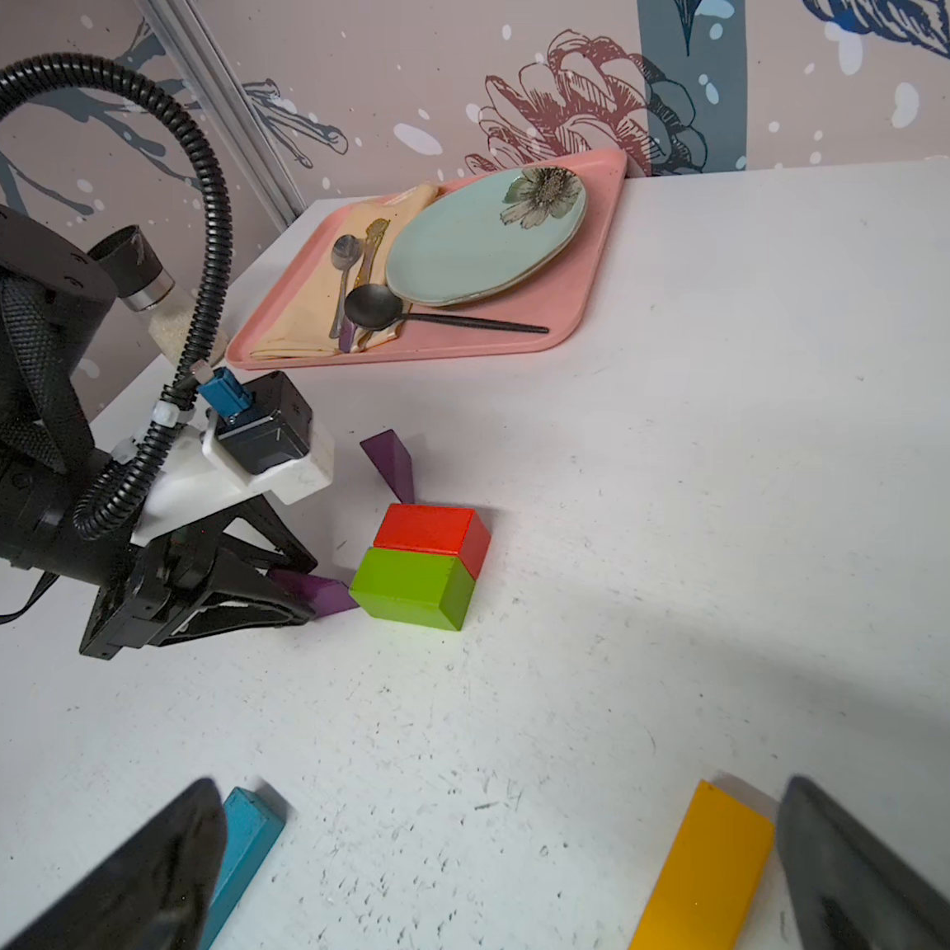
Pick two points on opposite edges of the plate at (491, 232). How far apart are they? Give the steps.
Actual size ≈ 19.6 cm
Edges: (386, 283), (586, 191)
Size in the image = √((586 − 386)² + (283 − 191)²) = 220 px
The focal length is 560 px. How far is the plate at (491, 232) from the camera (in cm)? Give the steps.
Distance = focal length × actual size / size in the image = 560 × 19.6 / 220 = 49.9 cm
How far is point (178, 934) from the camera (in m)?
0.08
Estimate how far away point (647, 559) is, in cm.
29.7
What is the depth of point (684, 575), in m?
0.28
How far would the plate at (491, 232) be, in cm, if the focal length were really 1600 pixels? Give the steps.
Distance = focal length × actual size / size in the image = 1600 × 19.6 / 220 = 142.5 cm
